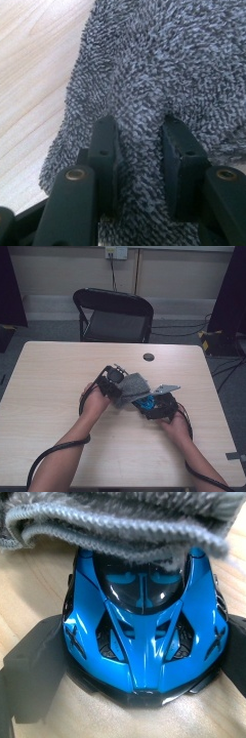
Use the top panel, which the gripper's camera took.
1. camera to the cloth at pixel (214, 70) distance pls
0.096 m
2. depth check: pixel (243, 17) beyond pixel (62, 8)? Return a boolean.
false
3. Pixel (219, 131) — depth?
0.095 m
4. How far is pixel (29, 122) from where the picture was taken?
0.166 m
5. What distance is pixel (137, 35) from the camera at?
0.103 m
